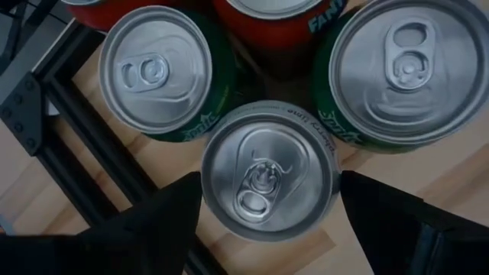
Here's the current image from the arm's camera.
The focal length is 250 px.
Prompt: If the silver-white can near (270, 167) and the green can near (170, 71) swapped places, would the silver-white can near (270, 167) end up farther left in the picture?
Response: Yes

Prompt: To pass between the green can near (170, 71) and the red can near (277, 26) without going around either, which side of the green can near (170, 71) should the fingers skim past, left or right?
Response: Right

